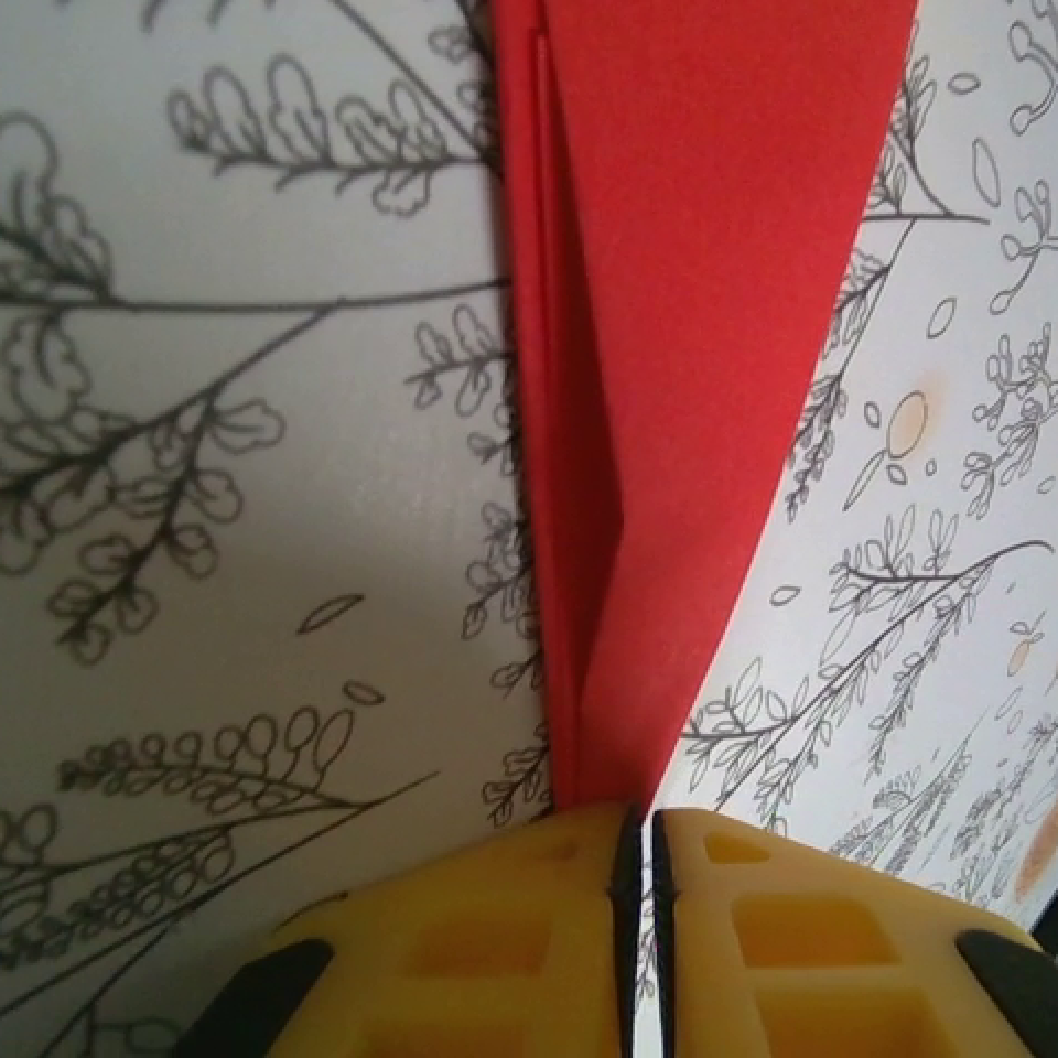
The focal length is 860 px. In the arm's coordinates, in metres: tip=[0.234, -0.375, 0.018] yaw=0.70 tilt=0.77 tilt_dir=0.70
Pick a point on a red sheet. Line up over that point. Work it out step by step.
Red sheet: at (684, 329)
Going straight down, the gripper lands at: (622, 828)
Gap right in the picture ~ 0.005 m
Gap up in the picture ~ 0.055 m
Picture right, in the arm's axes = (cos(yaw), sin(yaw)) = (cos(0.70), sin(0.70)) = (0.765, 0.644)
Picture up, in the arm's axes = (-sin(yaw), cos(yaw)) = (-0.644, 0.765)
Move = gap right * picture right + gap up * picture up = 0.005 * (0.765, 0.644) + 0.055 * (-0.644, 0.765) = (-0.032, 0.045) m
Target = tip + move = (0.234, -0.375) + (-0.032, 0.045) = (0.202, -0.330) m
Length of the move = sqrt((-0.032)**2 + 0.045**2) = 0.055 m
Already lined up (within 0.02 m)? 0.055 >= 0.02, so no
